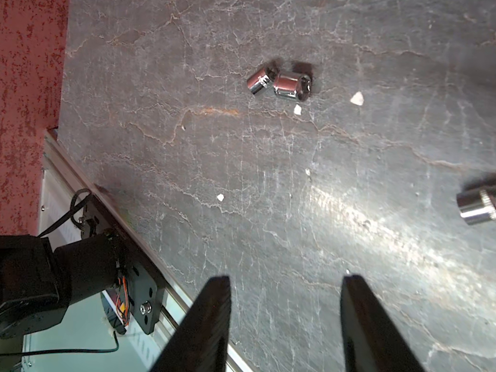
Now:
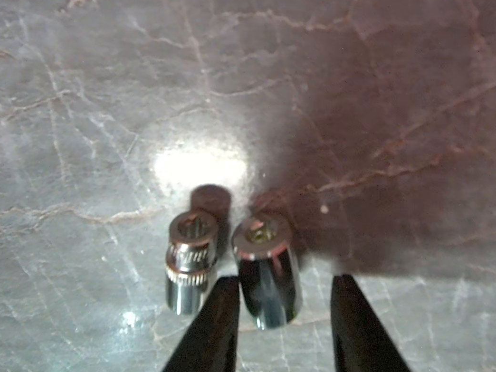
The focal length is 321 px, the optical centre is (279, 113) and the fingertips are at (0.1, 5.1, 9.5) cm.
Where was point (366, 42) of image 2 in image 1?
out of view
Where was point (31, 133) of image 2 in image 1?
[415, 99]
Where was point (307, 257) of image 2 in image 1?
out of view
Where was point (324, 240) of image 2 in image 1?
out of view
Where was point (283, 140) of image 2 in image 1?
out of view
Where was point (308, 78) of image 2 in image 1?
out of view
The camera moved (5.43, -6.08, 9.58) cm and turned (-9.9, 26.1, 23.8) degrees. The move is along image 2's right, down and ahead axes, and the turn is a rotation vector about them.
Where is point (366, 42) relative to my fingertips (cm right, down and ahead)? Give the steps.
Same point in image 1: out of view, so can't triangulate
Estimated depth: about 8.0 cm
Right of the camera = (x - centre x) * depth / focal length = (366 - 279) * 8.0 / 321 = 2.2 cm
Down from the camera = (y - centre y) * depth / focal length = (42 - 113) * 8.0 / 321 = -1.8 cm
From the fingertips = (right, down, depth) - fingertips = (2.2, -1.8, 8.0) - (0.1, 5.1, 9.5) = (2.1, -6.9, -1.5) cm
Would closing now pinch that exact spot? no
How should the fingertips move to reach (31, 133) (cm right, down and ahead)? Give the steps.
Same point in image 1: (415, 99)
Lens distortion: small
With the camera's turn undone = (415, 99) rotated by (9.9, -26.1, -23.8) degrees = (239, 24)
Parallax in x = 239 - 31 = 208 px
Pixels from centre = 239 - 279 = -40 px
Depth = (focal length * move right - pixels from centre * move ahead) / parallax = (321 * 5.43 - (-40) * 9.58) / 208 = (1743.03 - (-383.2)) / 208 = 2126.23 / 208 = 10.2 cm
Right of the camera = (x - centre x) * depth / focal length = (31 - 279) * 10.2 / 321 = -7.9 cm
Down from the camera = (y - centre y) * depth / focal length = (133 - 113) * 10.2 / 321 = 0.6 cm
From the fingertips = (right, down, depth) - fingertips = (-7.9, 0.6, 10.2) - (0.1, 5.1, 9.5) = (-8.0, -4.5, 0.7) cm
Would closing now pinch that exact spot? no
